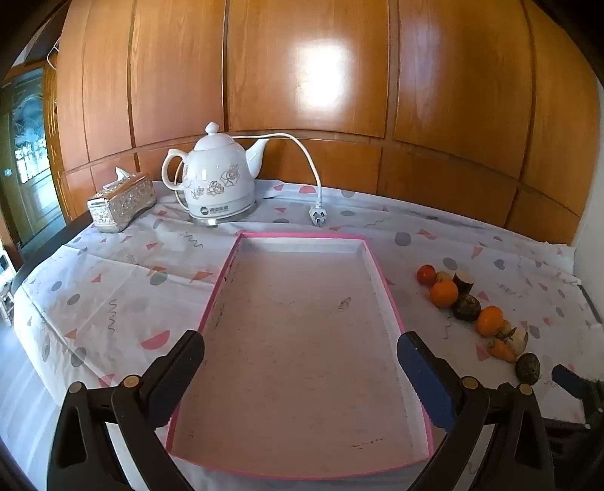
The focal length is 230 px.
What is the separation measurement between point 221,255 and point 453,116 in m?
0.547

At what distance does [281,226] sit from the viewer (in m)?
0.383

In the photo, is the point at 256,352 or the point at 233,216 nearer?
the point at 256,352

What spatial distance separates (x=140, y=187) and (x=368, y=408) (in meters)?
0.634

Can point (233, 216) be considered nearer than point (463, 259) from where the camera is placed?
No

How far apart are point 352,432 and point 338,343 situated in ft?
0.298

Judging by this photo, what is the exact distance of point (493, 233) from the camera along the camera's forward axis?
429mm

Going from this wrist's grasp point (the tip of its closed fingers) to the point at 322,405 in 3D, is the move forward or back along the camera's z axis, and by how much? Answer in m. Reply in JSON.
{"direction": "forward", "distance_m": 0.033}

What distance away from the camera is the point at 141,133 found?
514 mm

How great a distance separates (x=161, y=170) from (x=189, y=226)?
13.66 inches

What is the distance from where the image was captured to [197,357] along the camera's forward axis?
91mm

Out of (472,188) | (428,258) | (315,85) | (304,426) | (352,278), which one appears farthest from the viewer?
(472,188)

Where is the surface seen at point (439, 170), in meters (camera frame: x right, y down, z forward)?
(0.320, -0.211, 0.429)

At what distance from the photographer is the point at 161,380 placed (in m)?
0.064

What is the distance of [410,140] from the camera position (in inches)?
16.15

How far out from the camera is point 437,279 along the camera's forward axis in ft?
0.939

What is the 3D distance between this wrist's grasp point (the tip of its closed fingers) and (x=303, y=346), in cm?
9.4

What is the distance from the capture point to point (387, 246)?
36.8cm

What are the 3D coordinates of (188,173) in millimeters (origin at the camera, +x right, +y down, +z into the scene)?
(-210, -170, 378)

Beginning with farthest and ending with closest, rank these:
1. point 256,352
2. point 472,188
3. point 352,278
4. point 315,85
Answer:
point 472,188 → point 315,85 → point 352,278 → point 256,352

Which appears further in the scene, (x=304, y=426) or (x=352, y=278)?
(x=352, y=278)

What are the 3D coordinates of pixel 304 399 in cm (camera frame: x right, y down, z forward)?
(0.4, 11.3, 16.9)

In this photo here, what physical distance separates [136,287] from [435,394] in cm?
35.6

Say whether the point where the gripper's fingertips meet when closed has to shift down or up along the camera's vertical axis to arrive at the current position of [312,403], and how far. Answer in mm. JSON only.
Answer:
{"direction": "down", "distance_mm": 81}

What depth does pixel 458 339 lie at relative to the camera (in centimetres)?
21.6

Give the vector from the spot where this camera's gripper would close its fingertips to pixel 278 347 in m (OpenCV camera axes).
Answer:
(-0.020, 0.046, 0.081)

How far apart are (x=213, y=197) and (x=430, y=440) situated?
1.485ft
